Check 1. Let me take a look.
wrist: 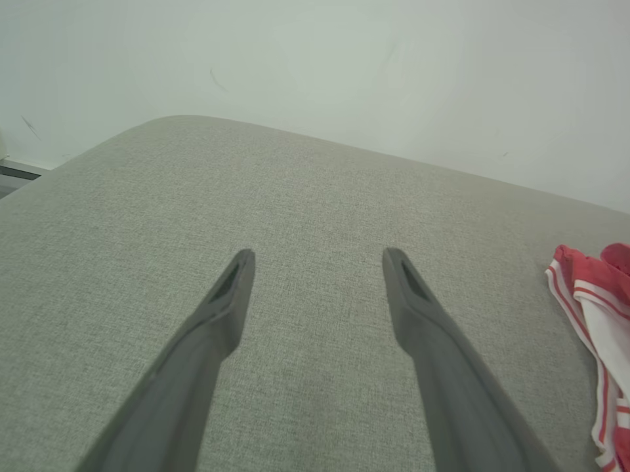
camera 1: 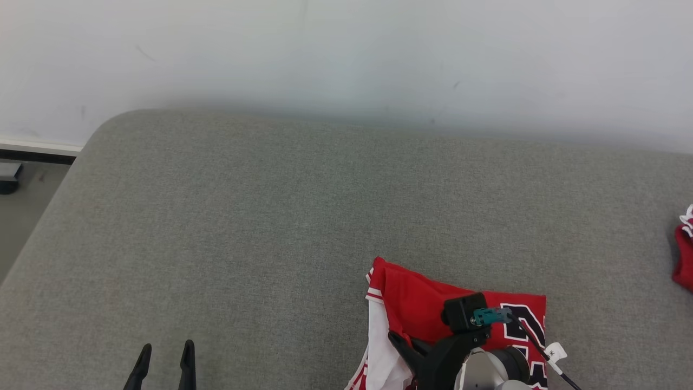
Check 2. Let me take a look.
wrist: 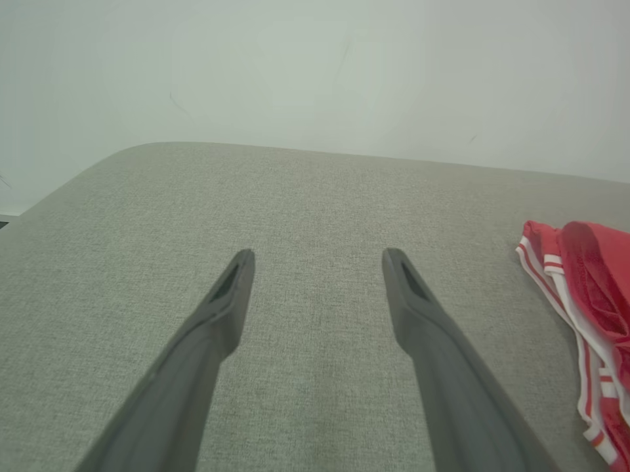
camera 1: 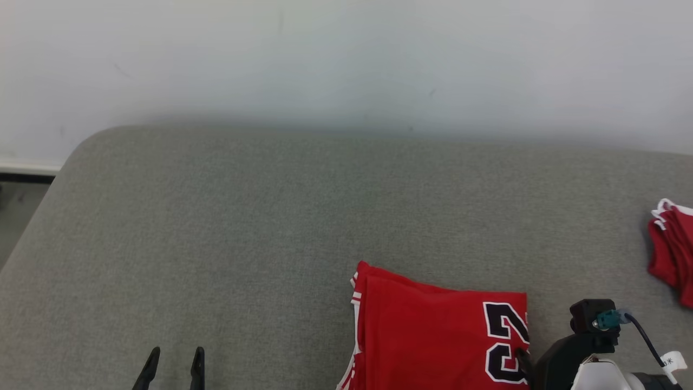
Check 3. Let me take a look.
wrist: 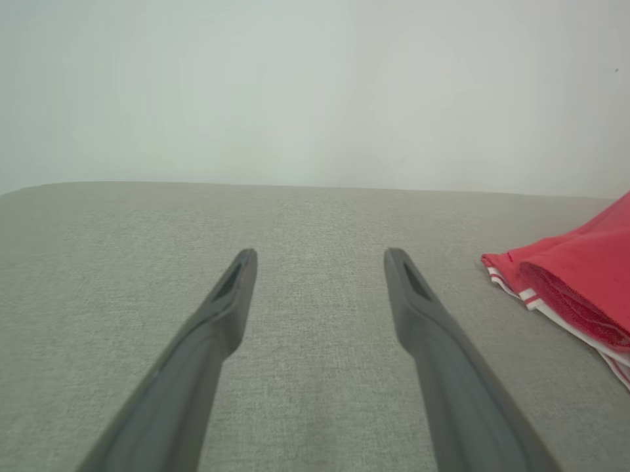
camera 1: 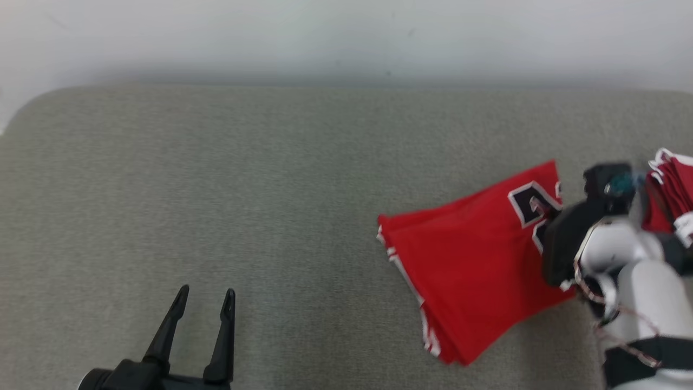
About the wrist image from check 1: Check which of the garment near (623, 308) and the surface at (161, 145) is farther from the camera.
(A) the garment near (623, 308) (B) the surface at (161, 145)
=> B
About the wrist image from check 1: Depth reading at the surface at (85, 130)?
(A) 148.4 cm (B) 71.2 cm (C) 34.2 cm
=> B
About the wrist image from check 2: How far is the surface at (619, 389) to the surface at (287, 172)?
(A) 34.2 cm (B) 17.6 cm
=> A
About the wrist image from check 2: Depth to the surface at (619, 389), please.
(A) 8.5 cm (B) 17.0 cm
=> B
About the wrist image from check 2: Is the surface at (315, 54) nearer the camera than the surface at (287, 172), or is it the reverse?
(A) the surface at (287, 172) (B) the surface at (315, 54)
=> A
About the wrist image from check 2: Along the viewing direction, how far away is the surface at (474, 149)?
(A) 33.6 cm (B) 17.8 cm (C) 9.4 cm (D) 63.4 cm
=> D
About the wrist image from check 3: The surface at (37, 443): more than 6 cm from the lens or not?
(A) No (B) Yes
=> B
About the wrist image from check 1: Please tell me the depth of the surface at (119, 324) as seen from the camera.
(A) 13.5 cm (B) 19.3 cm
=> B
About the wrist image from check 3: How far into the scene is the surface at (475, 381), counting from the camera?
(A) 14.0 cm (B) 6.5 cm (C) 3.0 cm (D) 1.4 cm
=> B
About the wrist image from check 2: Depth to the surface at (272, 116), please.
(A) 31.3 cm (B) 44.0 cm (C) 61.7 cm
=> C
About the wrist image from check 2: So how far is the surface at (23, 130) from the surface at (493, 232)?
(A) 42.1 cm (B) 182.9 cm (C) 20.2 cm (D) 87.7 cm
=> D
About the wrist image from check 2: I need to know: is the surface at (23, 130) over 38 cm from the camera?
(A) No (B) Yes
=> B
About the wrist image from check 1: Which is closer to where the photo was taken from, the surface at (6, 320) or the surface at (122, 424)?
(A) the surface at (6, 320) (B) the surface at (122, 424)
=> B
